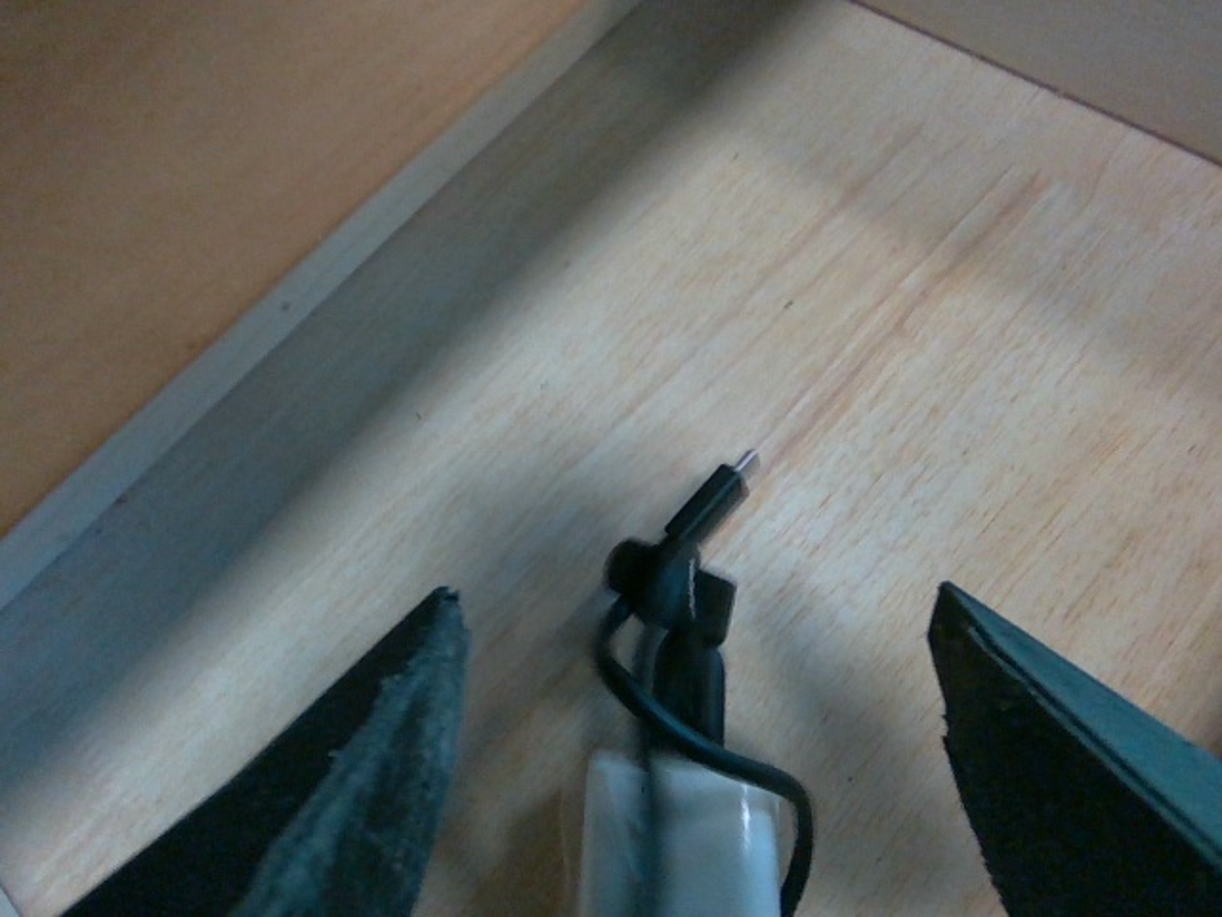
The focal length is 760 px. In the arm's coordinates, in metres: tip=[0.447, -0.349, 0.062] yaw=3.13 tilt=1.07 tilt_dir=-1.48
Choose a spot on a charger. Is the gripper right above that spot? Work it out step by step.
Charger: pixel (669, 839)
Spot straight below the gripper: (703, 727)
Gap right in the image ≈ -0.006 m
Gap up in the image ≈ -0.022 m
Image right, in the arm's axes = (cos(yaw), sin(yaw)) = (cos(3.13), sin(3.13)) = (-1.000, 0.012)
Image up, in the arm's axes = (-sin(yaw), cos(yaw)) = (-0.012, -1.000)
Move = gap right · image right + gap up · image up = -0.006 · (-1.000, 0.012) + (-0.022) · (-0.012, -1.000) = (0.006, 0.022) m
Target = tip + move = (0.447, -0.349) + (0.006, 0.022) = (0.453, -0.327) m
Length of the move = √(0.006² + 0.022²) = 0.023 m
Lined up (within 0.02 m)? 0.023 ≥ 0.02, so no
